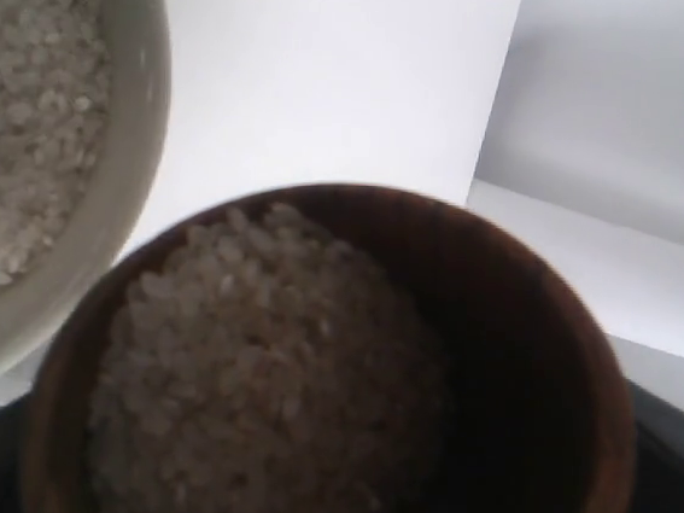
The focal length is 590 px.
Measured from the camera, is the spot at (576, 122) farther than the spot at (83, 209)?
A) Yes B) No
A)

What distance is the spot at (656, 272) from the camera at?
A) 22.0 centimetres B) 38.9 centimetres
B)

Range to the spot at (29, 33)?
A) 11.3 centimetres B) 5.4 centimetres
A)

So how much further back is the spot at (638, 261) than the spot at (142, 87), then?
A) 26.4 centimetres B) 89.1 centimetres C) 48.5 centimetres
A)

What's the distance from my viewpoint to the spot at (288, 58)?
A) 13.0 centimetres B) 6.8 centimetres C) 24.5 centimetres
C)

